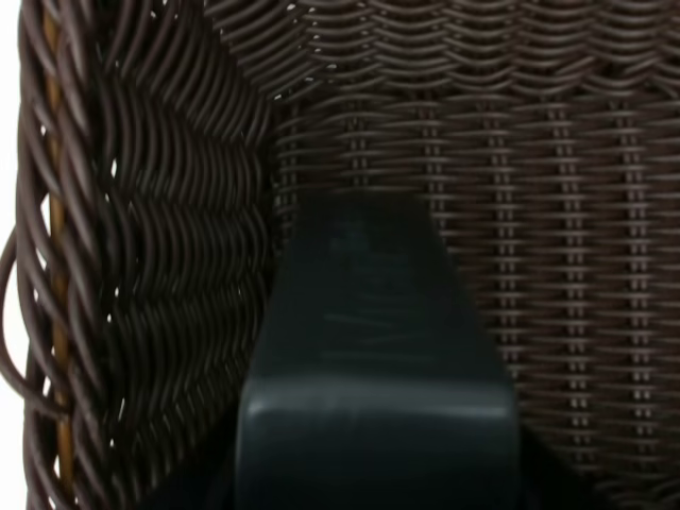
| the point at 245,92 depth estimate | 197 mm |
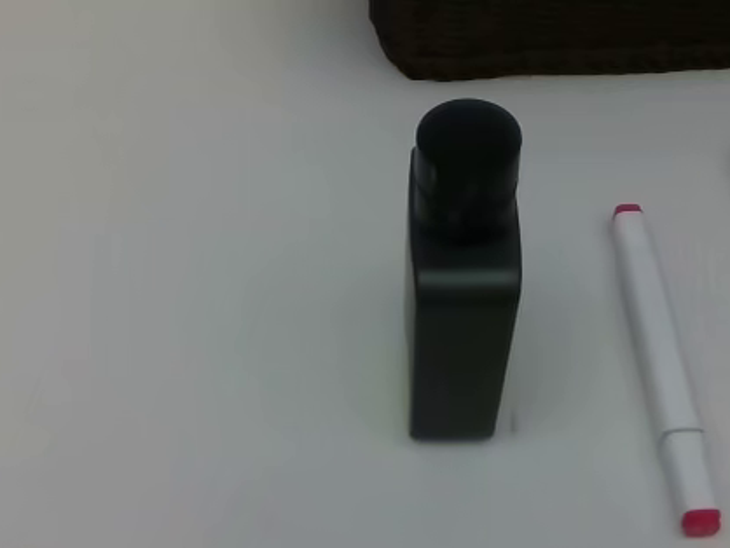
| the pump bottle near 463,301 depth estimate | 332 mm |
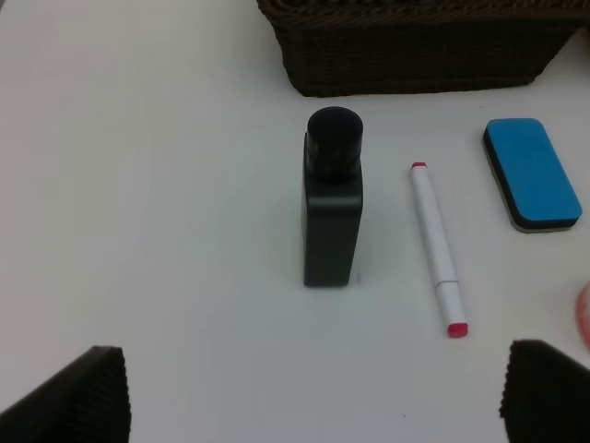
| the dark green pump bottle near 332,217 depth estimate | 336 mm |
